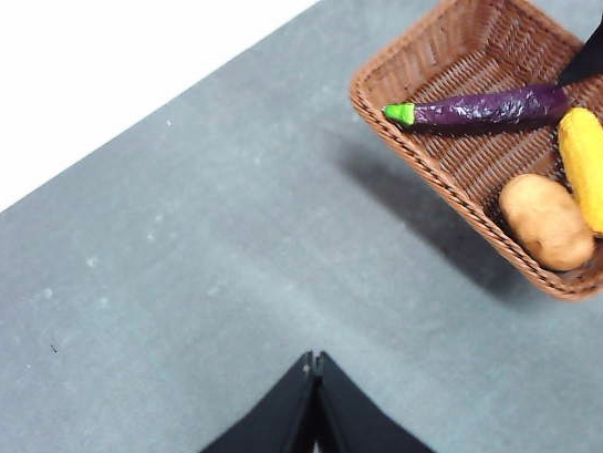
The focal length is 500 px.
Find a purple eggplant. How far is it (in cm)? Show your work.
Location: (536, 104)
Edges: (395, 122), (568, 101)
Apparent span = sqrt((568 - 395)**2 + (122 - 101)**2) = 174 px
Real span ~ 16.3 cm
Distance from the camera = focal length * real span / apparent span = 500 * 16.3 / 174 = 46.8 cm
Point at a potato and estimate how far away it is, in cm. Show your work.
Location: (543, 216)
Edges: (521, 175), (573, 268)
Apparent span = sqrt((573 - 521)**2 + (268 - 175)**2) = 107 px
Real span ~ 9.4 cm
Distance from the camera = focal length * real span / apparent span = 500 * 9.4 / 107 = 43.9 cm
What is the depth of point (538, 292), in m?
0.53
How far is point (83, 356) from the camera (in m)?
0.58
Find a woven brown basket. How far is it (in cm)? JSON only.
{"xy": [472, 44], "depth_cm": 53.2}
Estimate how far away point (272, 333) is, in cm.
55.6
